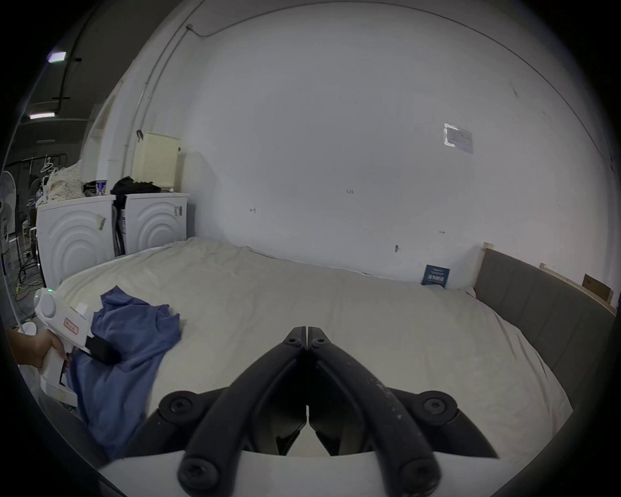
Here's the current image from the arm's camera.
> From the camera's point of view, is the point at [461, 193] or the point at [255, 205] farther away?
The point at [255, 205]
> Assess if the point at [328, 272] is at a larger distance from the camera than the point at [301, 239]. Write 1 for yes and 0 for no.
0
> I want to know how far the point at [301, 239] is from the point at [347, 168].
About 531 millimeters
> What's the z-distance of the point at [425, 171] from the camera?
About 901 millimeters
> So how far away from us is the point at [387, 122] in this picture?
About 896 millimeters
